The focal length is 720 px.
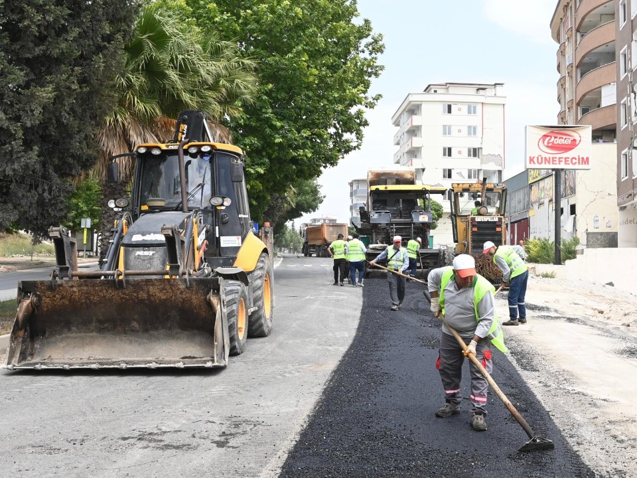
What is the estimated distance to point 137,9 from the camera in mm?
11382

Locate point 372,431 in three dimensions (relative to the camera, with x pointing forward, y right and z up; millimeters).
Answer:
(5592, 420, -1491)

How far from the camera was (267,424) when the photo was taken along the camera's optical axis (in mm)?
5734

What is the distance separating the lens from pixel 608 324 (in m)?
13.6

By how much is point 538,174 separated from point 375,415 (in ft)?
131

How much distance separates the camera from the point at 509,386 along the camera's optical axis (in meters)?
7.34

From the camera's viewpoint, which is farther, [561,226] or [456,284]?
[561,226]

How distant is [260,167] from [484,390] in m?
15.6

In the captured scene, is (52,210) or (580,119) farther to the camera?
(580,119)

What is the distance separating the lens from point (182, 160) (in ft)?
30.5

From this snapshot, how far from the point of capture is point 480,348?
6.13 meters

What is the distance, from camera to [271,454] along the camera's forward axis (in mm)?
4963

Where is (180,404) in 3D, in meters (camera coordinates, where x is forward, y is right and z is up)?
(6.32, -1.21, -1.45)

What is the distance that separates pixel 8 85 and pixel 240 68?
927 cm

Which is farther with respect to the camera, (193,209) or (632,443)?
(193,209)

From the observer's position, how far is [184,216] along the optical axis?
8.97 meters

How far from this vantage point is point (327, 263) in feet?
124

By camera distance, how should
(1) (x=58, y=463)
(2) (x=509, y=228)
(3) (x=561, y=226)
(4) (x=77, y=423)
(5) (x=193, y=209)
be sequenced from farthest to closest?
1. (2) (x=509, y=228)
2. (3) (x=561, y=226)
3. (5) (x=193, y=209)
4. (4) (x=77, y=423)
5. (1) (x=58, y=463)

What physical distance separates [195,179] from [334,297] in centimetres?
803

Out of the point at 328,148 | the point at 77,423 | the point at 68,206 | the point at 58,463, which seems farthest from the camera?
the point at 328,148

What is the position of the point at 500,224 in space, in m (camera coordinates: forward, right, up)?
(23.50, 5.96, 0.49)

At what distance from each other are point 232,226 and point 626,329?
26.1 feet

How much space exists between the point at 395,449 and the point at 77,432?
7.83 ft
